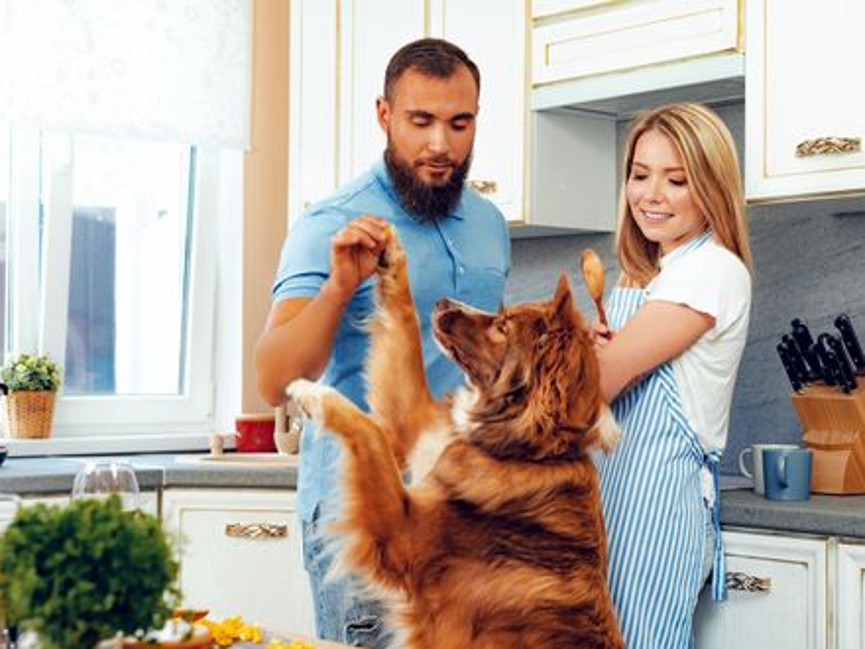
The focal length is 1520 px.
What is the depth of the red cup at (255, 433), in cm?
407.4
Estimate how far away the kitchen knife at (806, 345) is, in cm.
315.6
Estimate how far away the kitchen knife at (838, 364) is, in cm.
311.3
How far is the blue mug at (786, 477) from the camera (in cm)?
296.1
